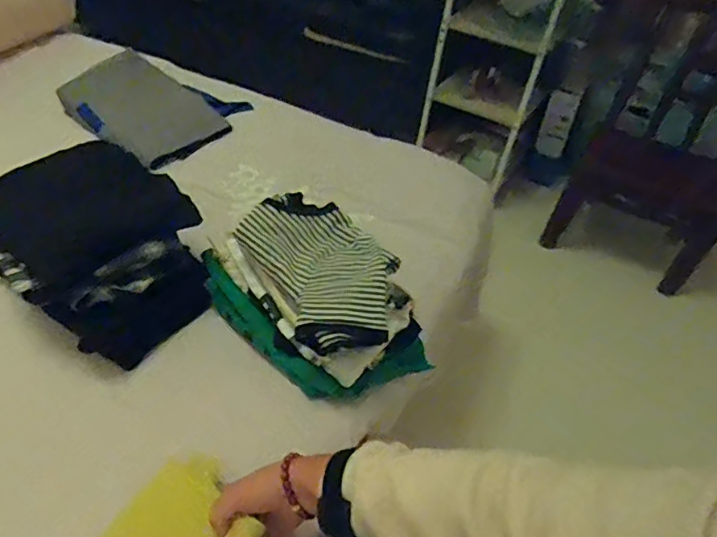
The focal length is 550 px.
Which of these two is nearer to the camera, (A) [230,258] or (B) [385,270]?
(B) [385,270]

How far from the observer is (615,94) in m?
1.716

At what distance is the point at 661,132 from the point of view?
6.393 feet

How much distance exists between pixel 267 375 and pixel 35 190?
15.69 inches

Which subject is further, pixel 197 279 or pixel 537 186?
pixel 537 186

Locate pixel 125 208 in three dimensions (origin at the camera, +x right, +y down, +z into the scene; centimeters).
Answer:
(-32.4, -8.3, 74.2)

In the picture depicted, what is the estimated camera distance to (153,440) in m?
0.696

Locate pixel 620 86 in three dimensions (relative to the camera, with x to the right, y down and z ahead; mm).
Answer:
(749, -525, 1630)

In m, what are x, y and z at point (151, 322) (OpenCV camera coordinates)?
(-0.288, 0.076, 0.742)

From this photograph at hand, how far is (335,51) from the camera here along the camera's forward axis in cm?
200.0

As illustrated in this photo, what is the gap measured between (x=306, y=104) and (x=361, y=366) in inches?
74.00

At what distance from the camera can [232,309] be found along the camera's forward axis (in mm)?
779

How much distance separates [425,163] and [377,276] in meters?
0.598

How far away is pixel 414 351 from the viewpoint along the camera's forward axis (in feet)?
2.559

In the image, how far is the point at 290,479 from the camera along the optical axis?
511 mm

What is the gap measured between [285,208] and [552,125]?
1.623 m

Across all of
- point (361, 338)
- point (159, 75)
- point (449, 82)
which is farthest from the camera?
point (449, 82)

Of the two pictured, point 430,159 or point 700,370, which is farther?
point 700,370

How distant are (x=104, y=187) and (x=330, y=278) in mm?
341

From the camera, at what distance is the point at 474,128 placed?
1869 millimetres

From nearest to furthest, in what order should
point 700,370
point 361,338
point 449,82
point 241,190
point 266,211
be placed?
point 361,338 < point 266,211 < point 241,190 < point 700,370 < point 449,82

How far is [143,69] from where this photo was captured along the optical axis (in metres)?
1.172

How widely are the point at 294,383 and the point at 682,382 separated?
133.9cm
